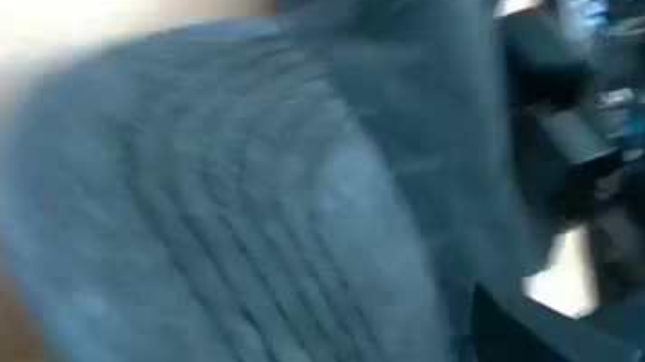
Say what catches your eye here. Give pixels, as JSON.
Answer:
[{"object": "brim", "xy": [232, 306]}]

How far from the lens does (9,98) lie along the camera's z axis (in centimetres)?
13.6

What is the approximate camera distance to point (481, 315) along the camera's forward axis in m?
0.103

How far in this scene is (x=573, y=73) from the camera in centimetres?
18.1

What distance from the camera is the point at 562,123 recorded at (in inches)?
6.91

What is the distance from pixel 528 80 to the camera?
0.603 ft

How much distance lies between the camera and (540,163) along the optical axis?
0.571 feet

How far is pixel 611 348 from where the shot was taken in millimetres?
78
